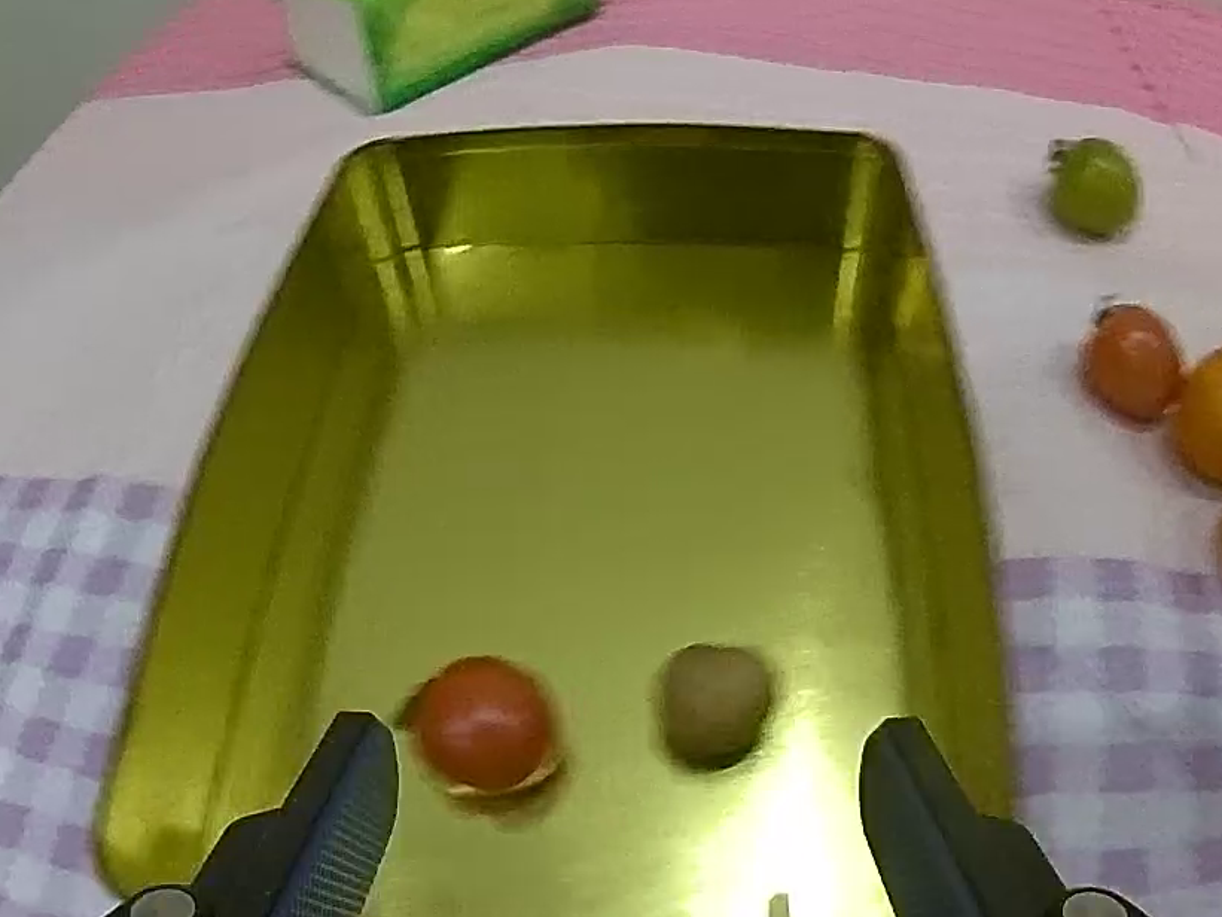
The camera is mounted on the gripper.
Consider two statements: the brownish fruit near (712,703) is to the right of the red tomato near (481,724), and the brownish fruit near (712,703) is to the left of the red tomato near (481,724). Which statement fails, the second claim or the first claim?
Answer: the second claim
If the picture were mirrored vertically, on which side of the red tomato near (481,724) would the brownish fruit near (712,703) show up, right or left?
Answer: right
